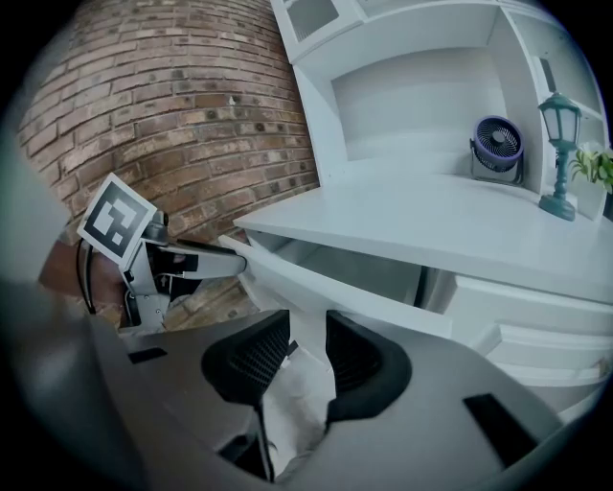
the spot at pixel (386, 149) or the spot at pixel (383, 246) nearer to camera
spot at pixel (383, 246)
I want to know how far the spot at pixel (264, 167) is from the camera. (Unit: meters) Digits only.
0.499
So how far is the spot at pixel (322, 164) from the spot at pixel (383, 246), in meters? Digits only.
0.501
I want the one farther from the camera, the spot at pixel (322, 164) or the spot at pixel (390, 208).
spot at pixel (322, 164)
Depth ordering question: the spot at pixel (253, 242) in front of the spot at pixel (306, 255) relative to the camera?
Yep.
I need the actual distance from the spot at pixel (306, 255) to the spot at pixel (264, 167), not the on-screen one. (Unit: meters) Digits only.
0.360
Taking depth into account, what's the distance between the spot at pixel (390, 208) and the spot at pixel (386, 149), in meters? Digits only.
0.628
